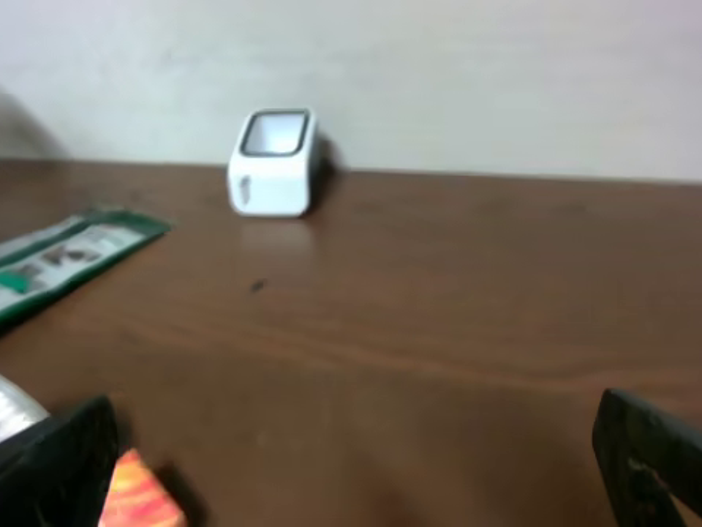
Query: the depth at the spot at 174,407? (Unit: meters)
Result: 0.311 m
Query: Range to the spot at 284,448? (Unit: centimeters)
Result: 28.1 cm
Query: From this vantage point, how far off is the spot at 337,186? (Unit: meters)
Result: 0.586 m
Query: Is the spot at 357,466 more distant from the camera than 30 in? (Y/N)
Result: N
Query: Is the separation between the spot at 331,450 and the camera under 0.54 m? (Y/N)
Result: Y
